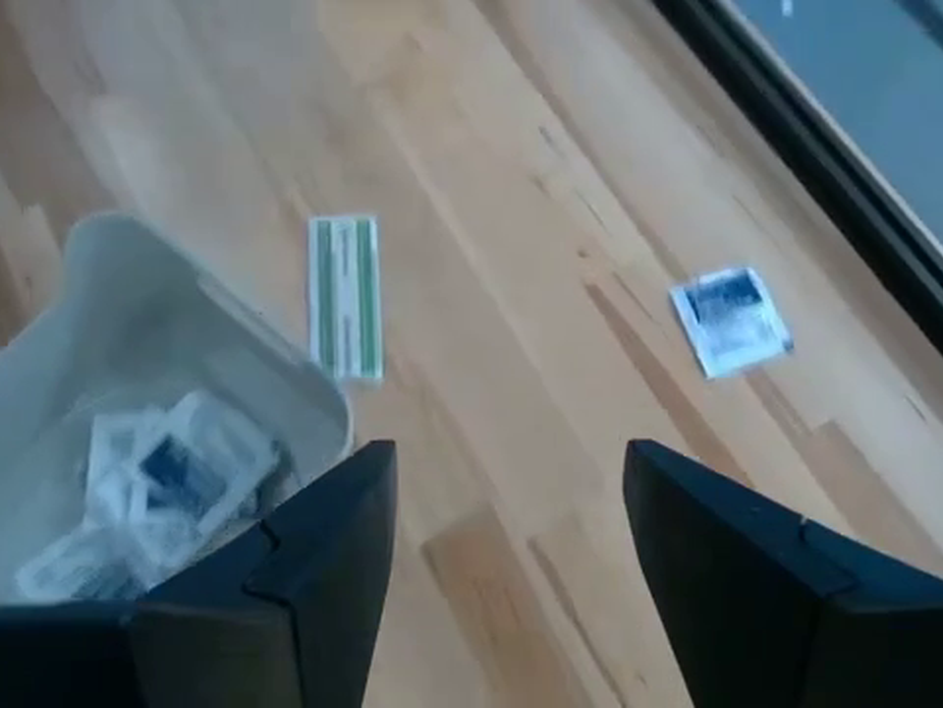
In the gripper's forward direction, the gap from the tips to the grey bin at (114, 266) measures 158 mm.
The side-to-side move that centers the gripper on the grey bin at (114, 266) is 151 mm left.
